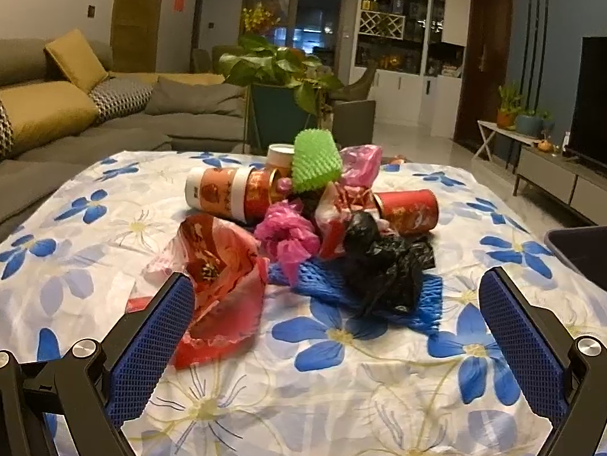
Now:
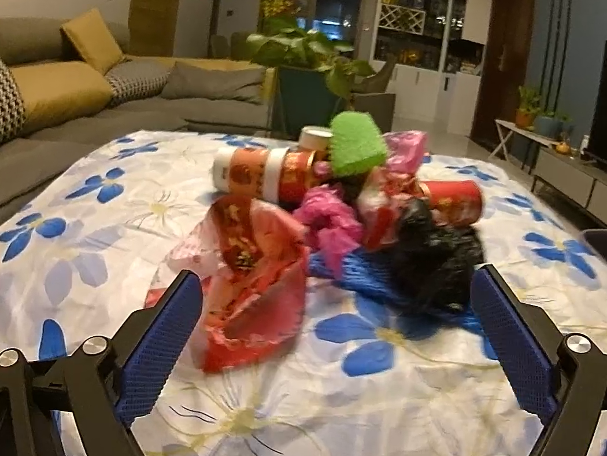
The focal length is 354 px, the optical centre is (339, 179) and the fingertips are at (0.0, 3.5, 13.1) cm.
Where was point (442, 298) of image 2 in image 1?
[390, 301]
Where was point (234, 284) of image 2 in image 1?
[199, 292]
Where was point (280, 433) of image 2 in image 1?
[239, 420]
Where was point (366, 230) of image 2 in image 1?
[321, 240]
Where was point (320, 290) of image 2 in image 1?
[280, 296]
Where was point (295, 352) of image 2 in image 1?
[253, 350]
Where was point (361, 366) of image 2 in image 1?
[312, 363]
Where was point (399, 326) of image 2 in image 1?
[349, 327]
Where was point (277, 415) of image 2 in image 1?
[236, 404]
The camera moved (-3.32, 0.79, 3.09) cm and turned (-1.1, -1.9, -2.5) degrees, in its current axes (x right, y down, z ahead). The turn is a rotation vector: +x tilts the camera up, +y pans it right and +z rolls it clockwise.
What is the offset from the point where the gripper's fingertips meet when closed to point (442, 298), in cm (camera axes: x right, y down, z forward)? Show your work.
Same point in image 1: (390, 301)
Lens distortion: too large to triangulate
Estimated depth ~ 25.5 cm
Right of the camera ~ 8.0 cm
Down from the camera ~ 9.2 cm
Offset = (right, down, depth) - fingertips = (8.0, 9.2, 25.5) - (0.0, 3.5, 13.1) = (8.0, 5.7, 12.4) cm
Would the fingertips close on that exact spot? no
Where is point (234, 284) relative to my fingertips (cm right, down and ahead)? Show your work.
Same point in image 1: (199, 292)
Lens distortion: too large to triangulate
Estimated depth ~ 22.6 cm
Right of the camera ~ -7.2 cm
Down from the camera ~ 7.1 cm
Offset = (right, down, depth) - fingertips = (-7.2, 7.1, 22.6) - (0.0, 3.5, 13.1) = (-7.2, 3.6, 9.5) cm
Would the fingertips close on that exact spot? no
